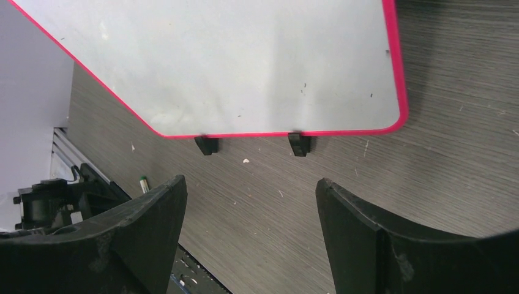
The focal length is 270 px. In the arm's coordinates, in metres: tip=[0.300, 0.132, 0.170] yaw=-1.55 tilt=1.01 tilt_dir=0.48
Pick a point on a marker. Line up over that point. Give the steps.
Marker: at (143, 180)
Going straight down, the gripper lands at: (339, 166)
Offset right in the picture: about -0.364 m
Offset up in the picture: about -0.040 m
Picture right, in the arm's axes = (cos(yaw), sin(yaw)) = (cos(-1.55), sin(-1.55)) = (0.021, -1.000)
Picture up, in the arm's axes = (-sin(yaw), cos(yaw)) = (1.000, 0.021)
Move = offset right * picture right + offset up * picture up = -0.364 * (0.021, -1.000) + (-0.040) * (1.000, 0.021) = (-0.048, 0.363) m
Goal = tip + move = (0.300, 0.132) + (-0.048, 0.363) = (0.252, 0.495) m
Length of the move = sqrt((-0.048)^2 + 0.363^2) = 0.366 m
Lined up before the move (within 0.02 m)? 0.366 >= 0.02, so no
